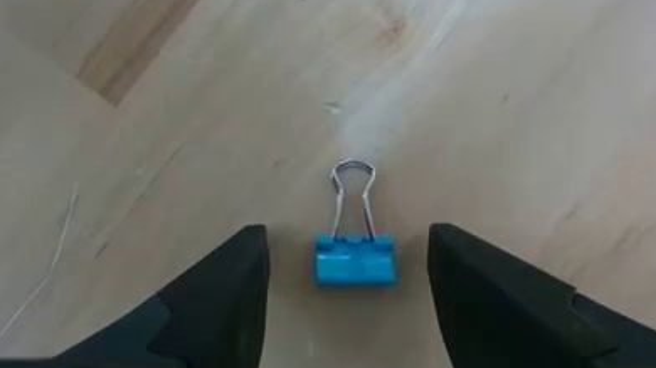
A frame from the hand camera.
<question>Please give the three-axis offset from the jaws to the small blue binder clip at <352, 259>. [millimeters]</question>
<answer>Right by 1 mm, down by 4 mm, forward by 2 mm.</answer>
